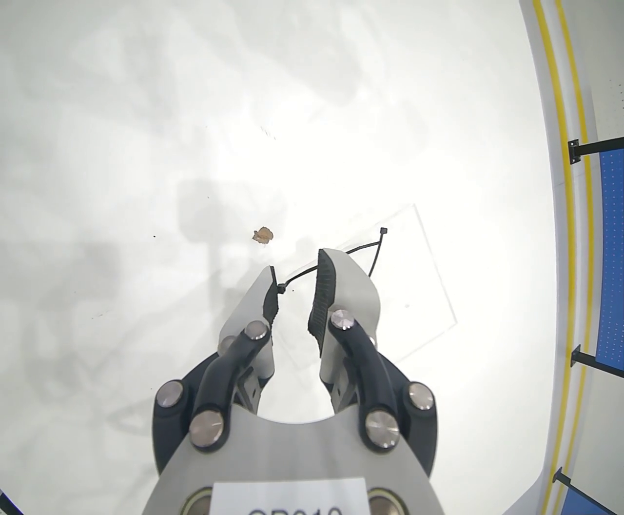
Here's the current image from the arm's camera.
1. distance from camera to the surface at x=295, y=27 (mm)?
157 millimetres.
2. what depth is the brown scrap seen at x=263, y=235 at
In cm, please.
16.7 centimetres.
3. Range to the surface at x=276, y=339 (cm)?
17.9 centimetres.
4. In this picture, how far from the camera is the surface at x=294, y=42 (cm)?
15.8 centimetres.
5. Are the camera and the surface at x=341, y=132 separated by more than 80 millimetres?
Yep.
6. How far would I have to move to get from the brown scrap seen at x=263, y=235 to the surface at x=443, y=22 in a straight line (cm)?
26.4 centimetres.
